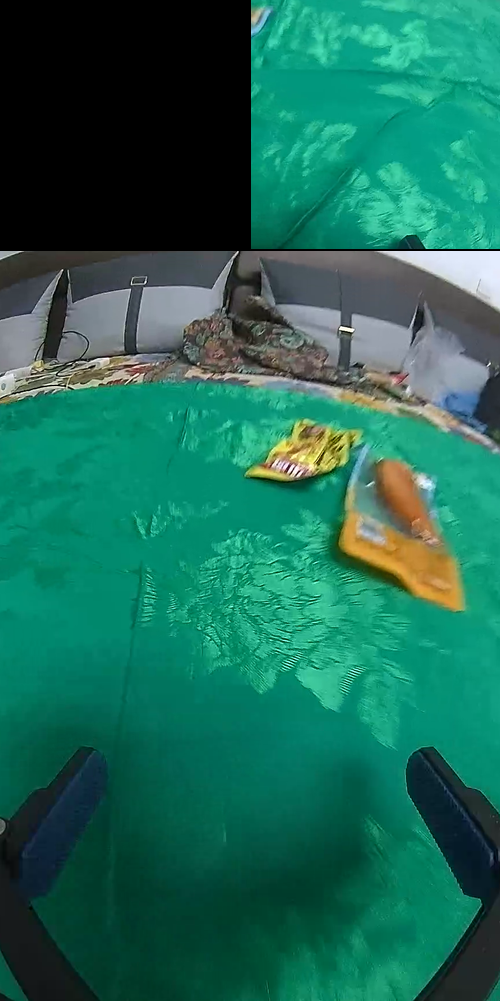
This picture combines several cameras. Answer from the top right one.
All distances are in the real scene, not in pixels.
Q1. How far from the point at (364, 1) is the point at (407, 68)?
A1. About 16.3 cm

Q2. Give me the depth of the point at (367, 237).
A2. About 12.2 cm

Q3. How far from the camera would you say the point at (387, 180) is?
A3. About 14.6 cm

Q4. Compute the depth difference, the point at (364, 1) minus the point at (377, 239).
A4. About 21.8 cm

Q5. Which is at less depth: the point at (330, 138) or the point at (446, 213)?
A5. The point at (446, 213)

